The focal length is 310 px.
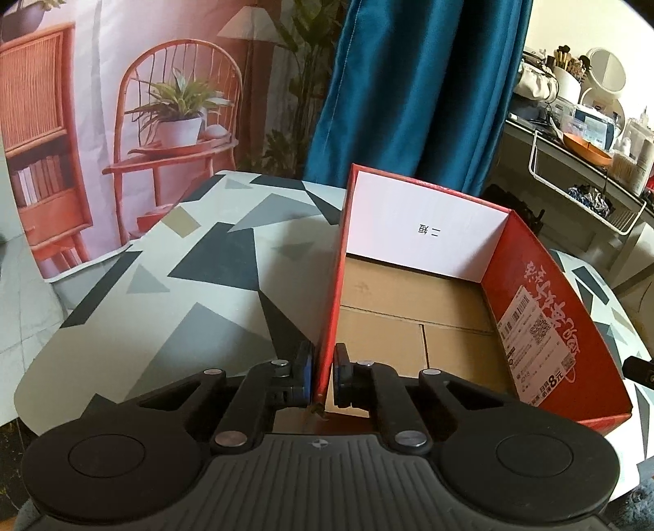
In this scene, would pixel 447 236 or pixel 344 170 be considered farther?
pixel 344 170

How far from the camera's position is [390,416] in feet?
0.22

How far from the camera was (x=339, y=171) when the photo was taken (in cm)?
57.9

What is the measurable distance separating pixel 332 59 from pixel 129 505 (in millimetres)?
1246

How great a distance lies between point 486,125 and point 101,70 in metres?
0.89

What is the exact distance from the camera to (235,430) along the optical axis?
62 millimetres

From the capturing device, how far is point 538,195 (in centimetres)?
98.5

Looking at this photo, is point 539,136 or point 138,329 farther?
point 539,136

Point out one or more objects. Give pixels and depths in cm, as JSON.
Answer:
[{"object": "red cardboard box", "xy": [544, 310], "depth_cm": 23.4}]

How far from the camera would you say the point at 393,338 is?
11.75 inches

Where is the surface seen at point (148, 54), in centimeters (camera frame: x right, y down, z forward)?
(-43.9, -55.8, 50.9)

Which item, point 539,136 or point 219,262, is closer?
point 219,262

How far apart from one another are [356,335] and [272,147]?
0.89m

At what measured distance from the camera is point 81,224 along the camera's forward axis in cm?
61.8

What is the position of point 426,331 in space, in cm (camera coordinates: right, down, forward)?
(10.8, 5.6, 31.1)

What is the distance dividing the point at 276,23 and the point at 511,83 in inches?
27.72

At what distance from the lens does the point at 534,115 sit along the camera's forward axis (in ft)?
2.02

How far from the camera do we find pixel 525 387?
0.23m
